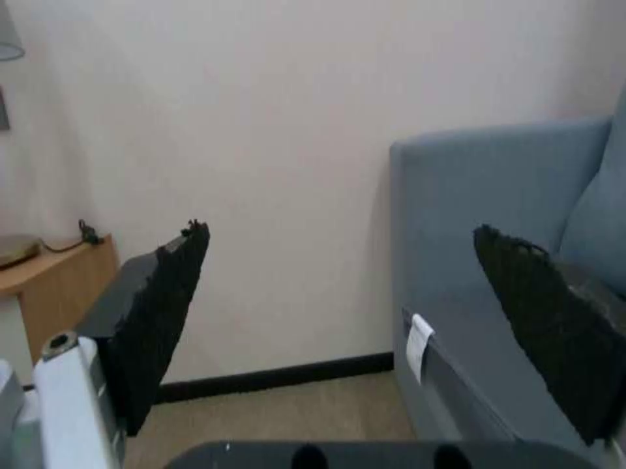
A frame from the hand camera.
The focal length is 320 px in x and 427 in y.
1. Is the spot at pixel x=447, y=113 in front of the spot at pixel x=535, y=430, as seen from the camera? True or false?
False
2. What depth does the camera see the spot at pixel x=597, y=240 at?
69.3 cm
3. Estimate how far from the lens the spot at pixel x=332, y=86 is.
91.2 cm
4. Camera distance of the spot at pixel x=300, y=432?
88.6 cm
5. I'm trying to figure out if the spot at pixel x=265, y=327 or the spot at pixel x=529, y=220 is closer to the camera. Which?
The spot at pixel x=529, y=220
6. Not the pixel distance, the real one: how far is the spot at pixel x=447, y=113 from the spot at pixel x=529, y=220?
32.0 cm
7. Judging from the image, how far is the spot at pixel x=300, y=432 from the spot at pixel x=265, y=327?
26.0 cm
